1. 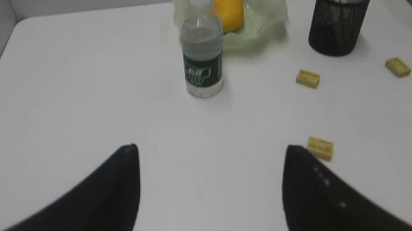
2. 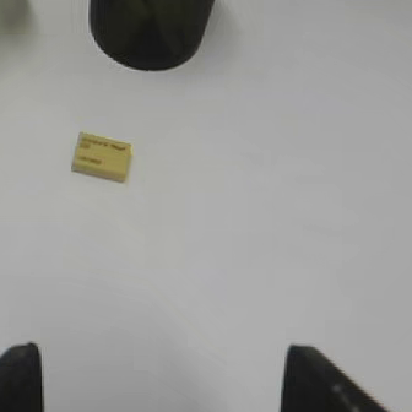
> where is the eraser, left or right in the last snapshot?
left
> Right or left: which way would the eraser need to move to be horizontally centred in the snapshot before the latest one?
left
